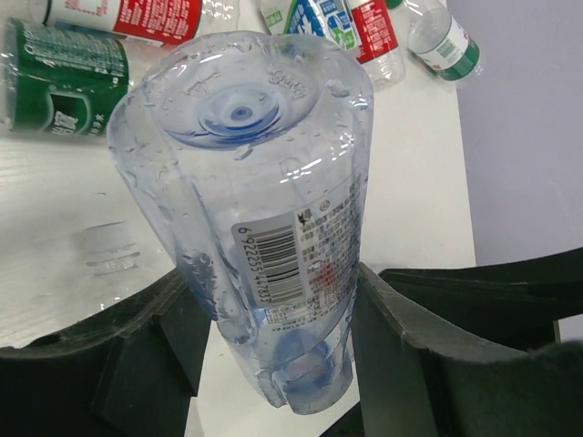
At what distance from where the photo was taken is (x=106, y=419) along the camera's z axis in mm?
65

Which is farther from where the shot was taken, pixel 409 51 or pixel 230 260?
pixel 409 51

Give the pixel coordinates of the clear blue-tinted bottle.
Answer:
(246, 182)

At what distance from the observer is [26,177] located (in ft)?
0.823

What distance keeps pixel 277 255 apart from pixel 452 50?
0.557 meters

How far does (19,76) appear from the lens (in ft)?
0.649

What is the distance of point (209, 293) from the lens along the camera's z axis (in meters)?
0.104

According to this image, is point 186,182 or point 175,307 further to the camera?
point 175,307

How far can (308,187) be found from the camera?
0.079 meters

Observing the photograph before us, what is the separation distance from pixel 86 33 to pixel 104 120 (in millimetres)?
51

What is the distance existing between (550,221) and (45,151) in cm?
72.0

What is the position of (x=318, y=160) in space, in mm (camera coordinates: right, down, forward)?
(5, -11, 79)

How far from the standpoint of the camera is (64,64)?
209 mm

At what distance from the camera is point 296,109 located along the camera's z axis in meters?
0.085

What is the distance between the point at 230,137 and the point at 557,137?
0.700m

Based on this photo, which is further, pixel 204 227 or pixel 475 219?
pixel 475 219

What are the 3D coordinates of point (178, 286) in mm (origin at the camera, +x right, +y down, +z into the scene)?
(-32, 19, 111)

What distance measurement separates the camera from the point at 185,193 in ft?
0.255
